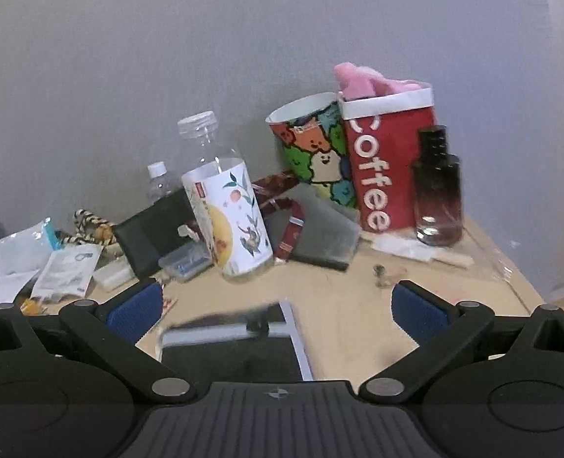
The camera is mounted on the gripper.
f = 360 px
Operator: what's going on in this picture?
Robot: a gripper with two dark fingers is facing a cluttered light wood table with bottles, a colorful cartoon cup, a red and white box and other small items against a plain wall.
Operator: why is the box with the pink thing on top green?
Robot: it's not green, it's red and white
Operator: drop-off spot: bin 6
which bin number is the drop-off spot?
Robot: the drop-off spot is bin 6.
Operator: The perfume bottle at column 437, row 189 — depth? Give it in centimetres. Just the number.
Robot: 32.0
Operator: Does the camera see point column 291, row 246 from a shorter distance than point column 52, row 110?
Robot: Yes.
